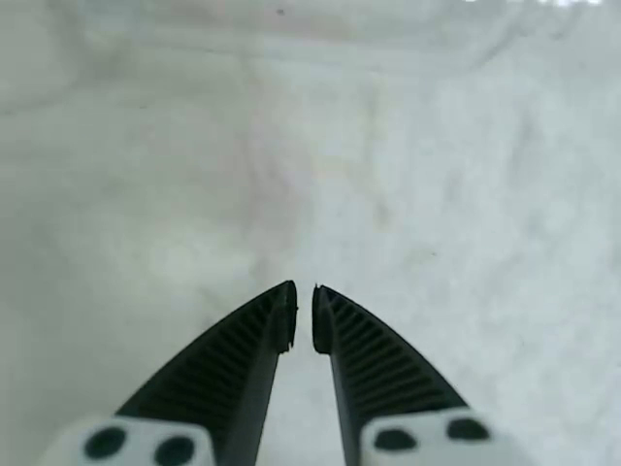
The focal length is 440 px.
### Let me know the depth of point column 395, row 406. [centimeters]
From where the picture was taken, point column 395, row 406 is about 8.6 cm away.

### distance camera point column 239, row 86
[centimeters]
The z-distance from the camera to point column 239, row 86 is 13.4 cm.

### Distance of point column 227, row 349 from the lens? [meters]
Point column 227, row 349 sits 0.103 m from the camera.

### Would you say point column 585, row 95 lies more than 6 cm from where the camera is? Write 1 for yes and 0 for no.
1

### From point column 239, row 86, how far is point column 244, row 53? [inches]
The straight-line distance between point column 239, row 86 and point column 244, row 53 is 0.4 in.

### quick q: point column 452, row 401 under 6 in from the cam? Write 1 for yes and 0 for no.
1

